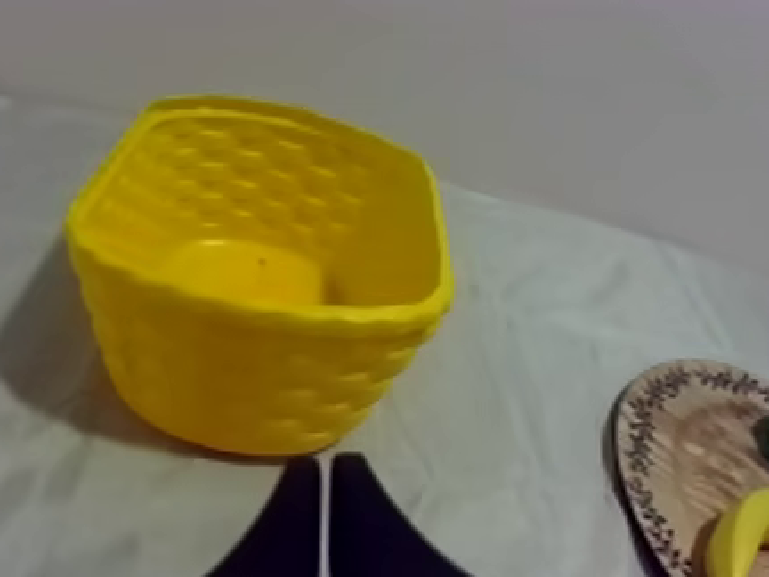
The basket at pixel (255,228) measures 18 cm across.
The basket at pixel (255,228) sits 51 cm from the camera.
